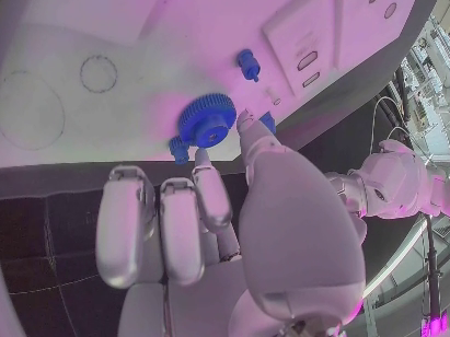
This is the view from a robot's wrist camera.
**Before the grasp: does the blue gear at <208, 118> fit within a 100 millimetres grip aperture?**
yes

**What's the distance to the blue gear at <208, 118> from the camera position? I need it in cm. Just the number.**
13.0

